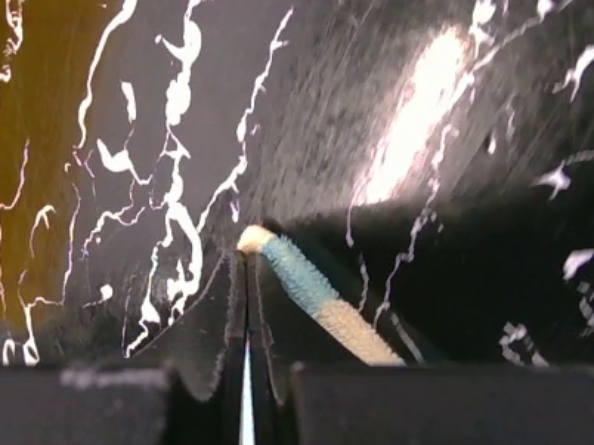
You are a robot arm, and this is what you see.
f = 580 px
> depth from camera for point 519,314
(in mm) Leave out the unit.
121
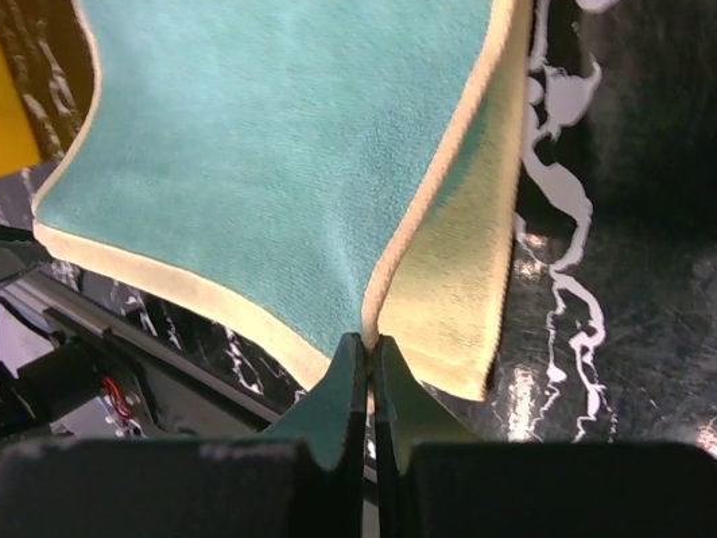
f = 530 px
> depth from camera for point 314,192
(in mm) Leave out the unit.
202
